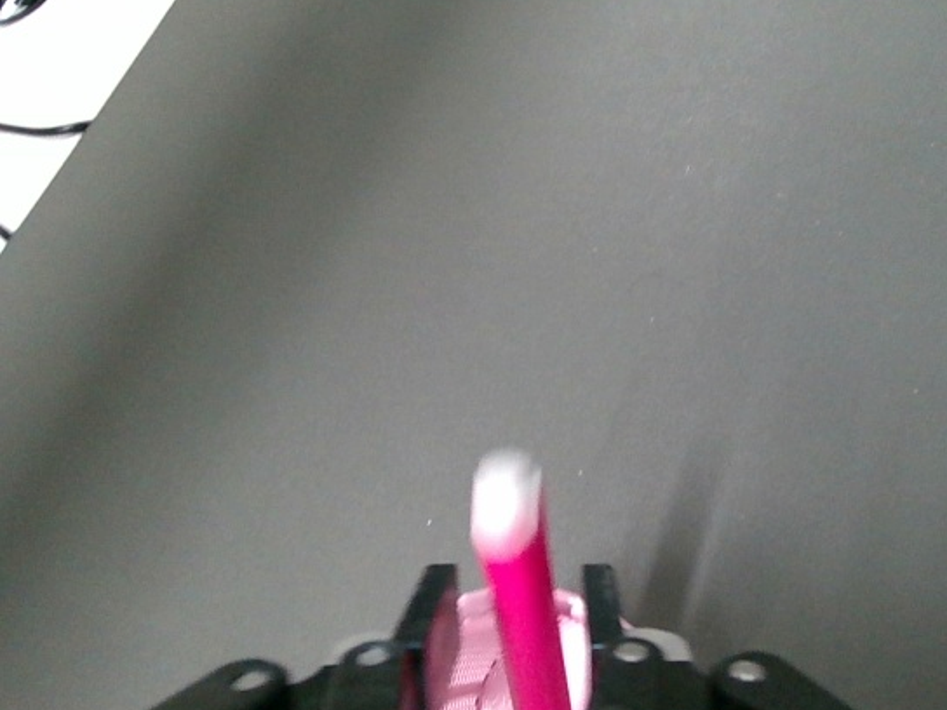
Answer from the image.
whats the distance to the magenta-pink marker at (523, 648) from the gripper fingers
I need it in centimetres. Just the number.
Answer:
4.1
